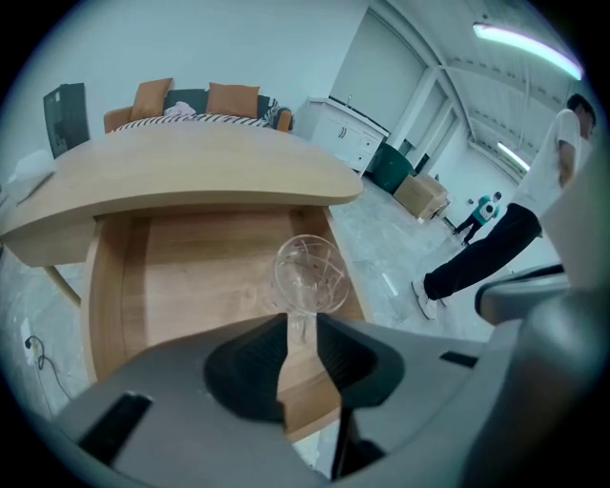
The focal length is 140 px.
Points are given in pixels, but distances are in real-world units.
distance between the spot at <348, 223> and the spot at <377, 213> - 0.59 m
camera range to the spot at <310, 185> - 0.19 m
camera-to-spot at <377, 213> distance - 1.42 m
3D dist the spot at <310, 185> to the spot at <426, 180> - 3.00 m
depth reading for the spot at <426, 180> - 1.97 m
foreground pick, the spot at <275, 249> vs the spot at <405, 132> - The spot at <275, 249>
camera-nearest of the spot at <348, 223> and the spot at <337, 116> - The spot at <348, 223>
